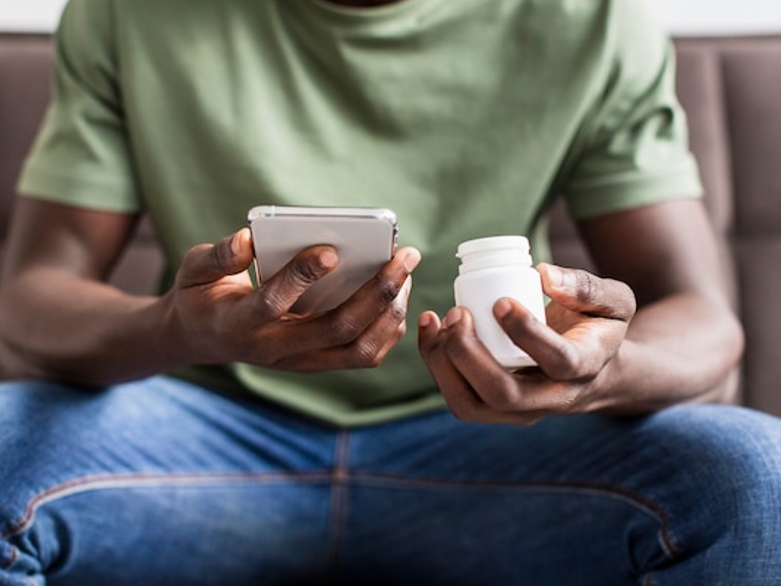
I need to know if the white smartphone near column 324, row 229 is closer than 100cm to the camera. yes
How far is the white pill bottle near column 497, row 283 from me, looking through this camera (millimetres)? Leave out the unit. 749
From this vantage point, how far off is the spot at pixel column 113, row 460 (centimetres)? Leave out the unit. 92.9
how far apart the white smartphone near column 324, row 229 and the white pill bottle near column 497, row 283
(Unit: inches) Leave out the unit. 3.6
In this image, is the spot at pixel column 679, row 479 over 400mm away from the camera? yes
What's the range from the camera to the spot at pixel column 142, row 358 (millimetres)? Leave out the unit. 908
